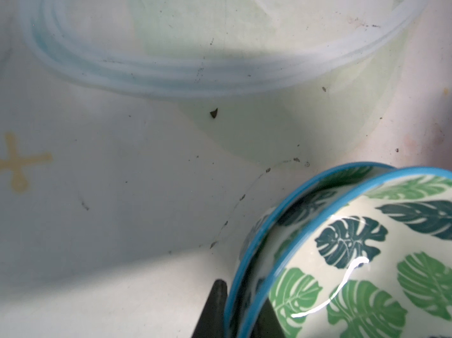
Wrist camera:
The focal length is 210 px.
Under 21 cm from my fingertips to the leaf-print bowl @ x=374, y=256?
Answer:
Yep
